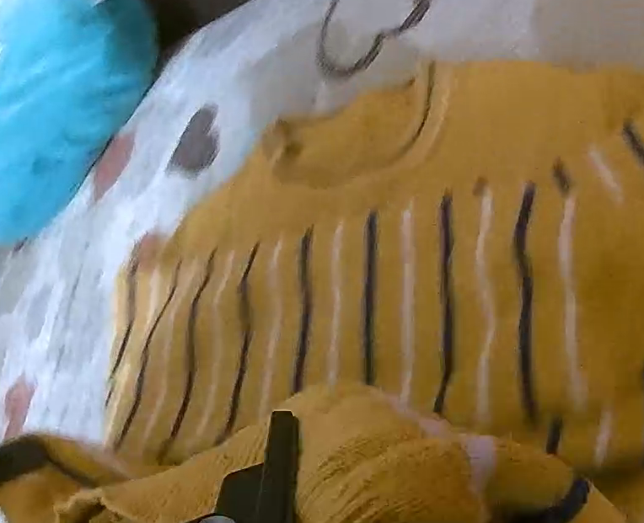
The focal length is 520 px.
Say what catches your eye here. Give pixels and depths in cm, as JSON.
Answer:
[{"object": "turquoise cushion", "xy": [49, 91], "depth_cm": 51.9}]

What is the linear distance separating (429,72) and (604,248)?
16.2 cm

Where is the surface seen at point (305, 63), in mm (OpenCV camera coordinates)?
(-13, -166, 413)

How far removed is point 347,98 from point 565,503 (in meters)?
0.32

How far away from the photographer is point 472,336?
22.1cm

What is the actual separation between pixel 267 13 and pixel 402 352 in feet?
1.36

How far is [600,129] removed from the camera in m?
0.21

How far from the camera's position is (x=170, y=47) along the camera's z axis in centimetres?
62.5

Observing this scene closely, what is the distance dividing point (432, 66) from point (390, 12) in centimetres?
10.6

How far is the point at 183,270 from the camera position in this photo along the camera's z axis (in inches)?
14.34

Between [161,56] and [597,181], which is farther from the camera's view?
[161,56]

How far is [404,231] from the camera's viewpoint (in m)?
0.27

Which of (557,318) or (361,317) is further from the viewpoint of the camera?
(361,317)

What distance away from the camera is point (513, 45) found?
28.9 cm

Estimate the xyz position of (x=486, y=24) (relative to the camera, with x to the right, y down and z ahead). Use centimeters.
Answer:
(11.0, -16.0, 31.0)

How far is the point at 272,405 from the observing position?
27.3cm

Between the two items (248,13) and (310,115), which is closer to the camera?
(310,115)

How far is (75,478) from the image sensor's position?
249 mm
